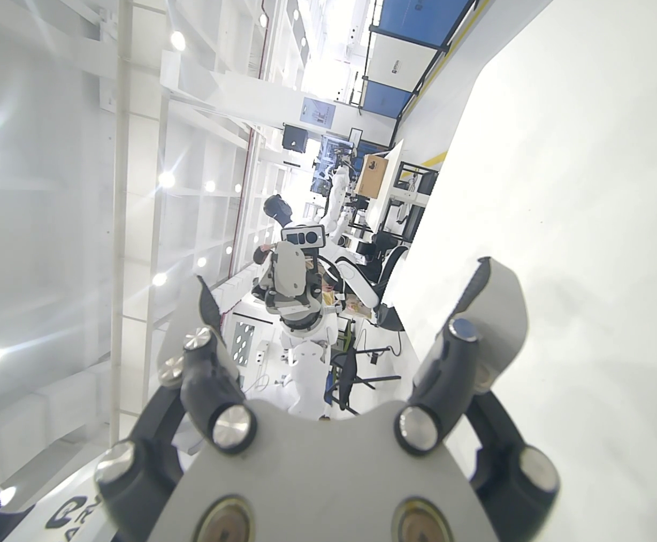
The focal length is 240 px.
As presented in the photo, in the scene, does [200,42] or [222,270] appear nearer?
[200,42]

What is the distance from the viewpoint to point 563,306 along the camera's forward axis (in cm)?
19.7

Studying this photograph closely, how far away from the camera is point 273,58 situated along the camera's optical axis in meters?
4.32

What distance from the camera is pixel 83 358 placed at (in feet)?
12.64

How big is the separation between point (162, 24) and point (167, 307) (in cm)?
402.7

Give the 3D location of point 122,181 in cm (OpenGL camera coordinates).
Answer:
(-269.6, 121.0, -335.0)

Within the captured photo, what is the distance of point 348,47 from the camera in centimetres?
437.7

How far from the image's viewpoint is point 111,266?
3770mm

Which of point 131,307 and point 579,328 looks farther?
point 131,307

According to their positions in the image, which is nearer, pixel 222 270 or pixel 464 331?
pixel 464 331

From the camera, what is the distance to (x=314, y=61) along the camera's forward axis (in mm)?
4707

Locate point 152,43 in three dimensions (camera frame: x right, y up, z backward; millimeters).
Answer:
(-2111, 2767, -2913)

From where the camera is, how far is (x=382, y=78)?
3.59 metres

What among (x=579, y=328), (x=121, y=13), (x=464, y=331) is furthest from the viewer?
(x=121, y=13)

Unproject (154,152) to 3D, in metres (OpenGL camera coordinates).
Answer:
(-2.271, 1.588, -3.282)

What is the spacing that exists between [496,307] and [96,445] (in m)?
6.32

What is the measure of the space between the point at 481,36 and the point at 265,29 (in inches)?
156.43

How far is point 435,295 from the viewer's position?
450 millimetres

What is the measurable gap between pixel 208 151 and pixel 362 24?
3.74 m

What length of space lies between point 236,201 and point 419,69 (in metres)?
4.25

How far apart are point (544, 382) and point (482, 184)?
11.22 inches

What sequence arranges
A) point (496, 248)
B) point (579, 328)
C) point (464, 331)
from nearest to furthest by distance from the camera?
point (464, 331), point (579, 328), point (496, 248)

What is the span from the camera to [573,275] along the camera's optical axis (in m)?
0.19
